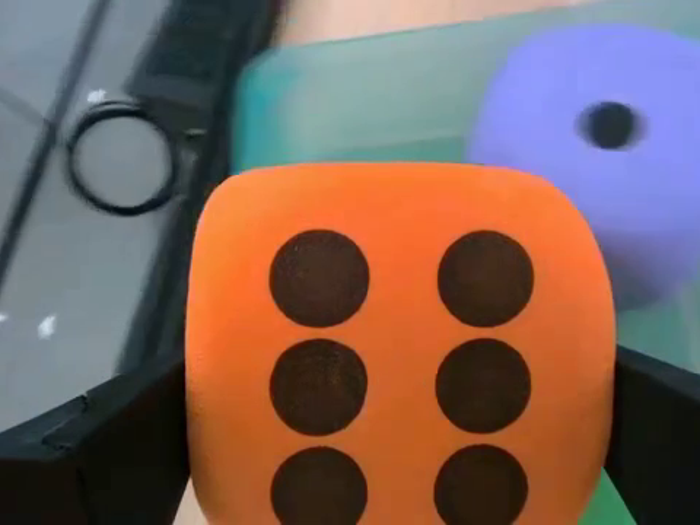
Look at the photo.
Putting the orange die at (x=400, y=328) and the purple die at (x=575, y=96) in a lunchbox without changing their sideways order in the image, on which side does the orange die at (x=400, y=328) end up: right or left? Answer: left
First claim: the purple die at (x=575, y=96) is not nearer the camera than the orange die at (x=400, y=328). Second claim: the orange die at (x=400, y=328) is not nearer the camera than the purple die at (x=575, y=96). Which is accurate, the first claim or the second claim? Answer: the first claim
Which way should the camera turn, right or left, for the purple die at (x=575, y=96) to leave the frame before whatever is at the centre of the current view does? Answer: left
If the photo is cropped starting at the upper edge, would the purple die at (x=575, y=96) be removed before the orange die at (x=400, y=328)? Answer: yes
